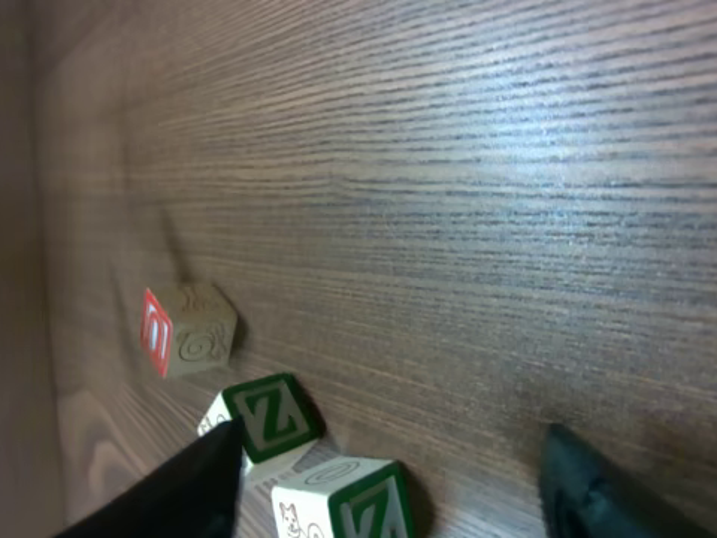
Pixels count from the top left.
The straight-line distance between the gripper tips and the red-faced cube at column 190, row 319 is 140 mm.
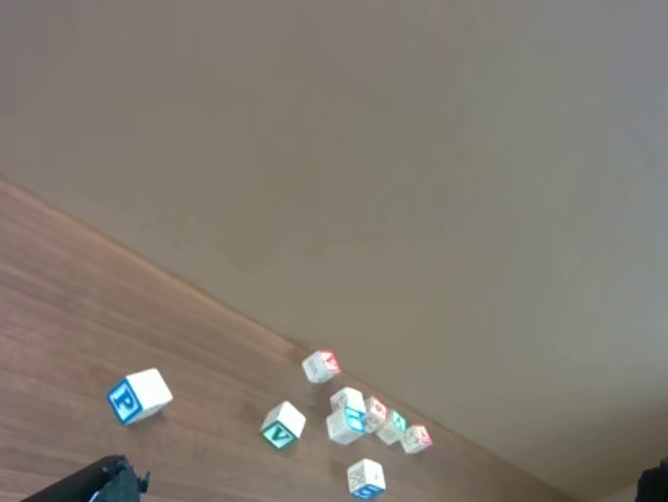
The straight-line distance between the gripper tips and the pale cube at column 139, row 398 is 369 mm.
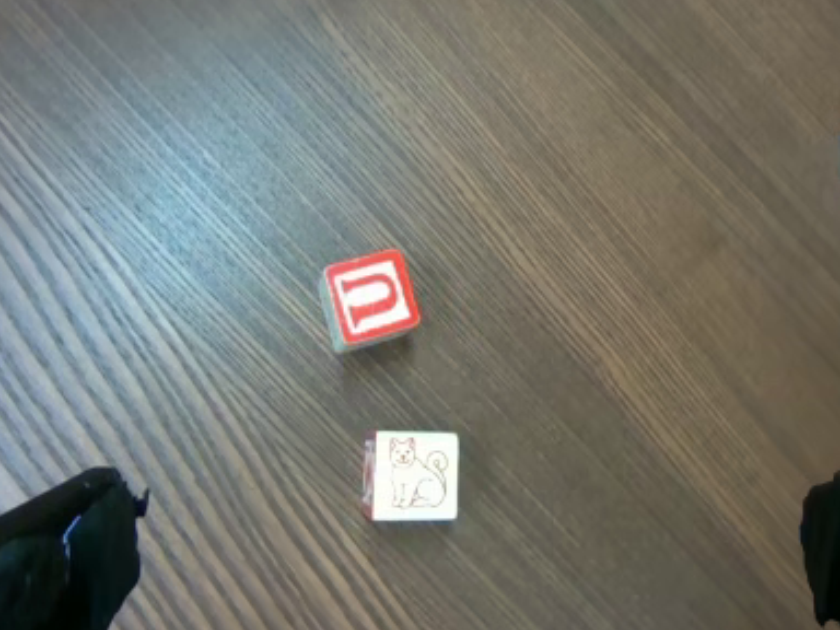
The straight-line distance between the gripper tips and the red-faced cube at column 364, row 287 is 173 mm.
